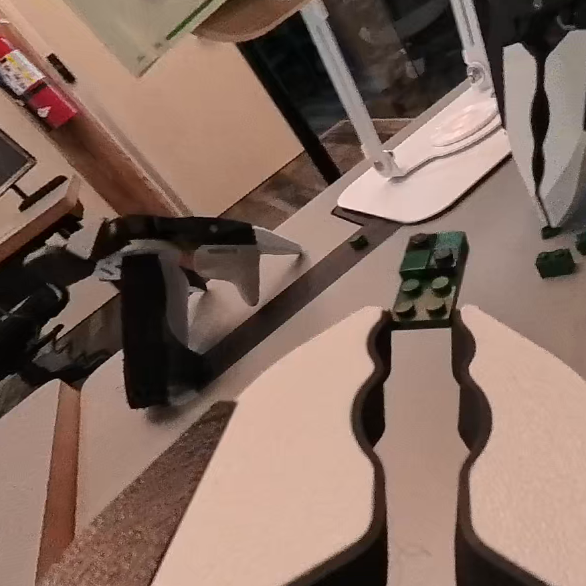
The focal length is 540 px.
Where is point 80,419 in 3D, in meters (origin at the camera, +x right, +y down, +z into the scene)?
(-0.162, 0.106, 0.479)

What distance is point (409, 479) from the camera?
20.5 cm

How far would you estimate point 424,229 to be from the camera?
1.213 feet

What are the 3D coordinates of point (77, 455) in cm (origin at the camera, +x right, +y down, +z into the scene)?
(-14.7, 12.0, 42.6)

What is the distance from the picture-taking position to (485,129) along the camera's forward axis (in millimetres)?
419

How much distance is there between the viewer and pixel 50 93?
2.225m

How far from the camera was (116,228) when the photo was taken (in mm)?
383

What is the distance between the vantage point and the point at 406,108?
10.569 ft

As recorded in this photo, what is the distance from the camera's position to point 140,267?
0.391 m

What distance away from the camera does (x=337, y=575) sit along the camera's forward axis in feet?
0.212

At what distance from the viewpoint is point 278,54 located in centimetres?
390.9
